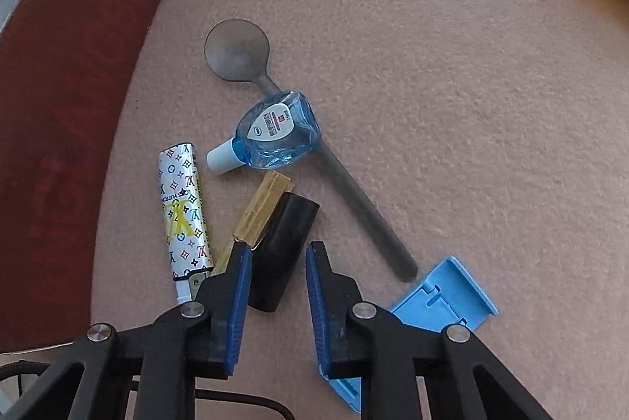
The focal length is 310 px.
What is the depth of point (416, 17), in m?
0.147
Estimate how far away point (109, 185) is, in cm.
17.9
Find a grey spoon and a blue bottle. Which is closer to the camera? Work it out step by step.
Grey spoon: at (237, 51), depth ≈ 16.3 cm
Blue bottle: at (276, 134), depth ≈ 13.0 cm
Compare the depths: 13.0 < 16.3
Closer: blue bottle
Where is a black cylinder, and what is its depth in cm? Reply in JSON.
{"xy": [284, 224], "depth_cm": 12.8}
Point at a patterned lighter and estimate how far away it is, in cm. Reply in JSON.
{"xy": [180, 208], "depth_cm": 14.7}
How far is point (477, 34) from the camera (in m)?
0.134
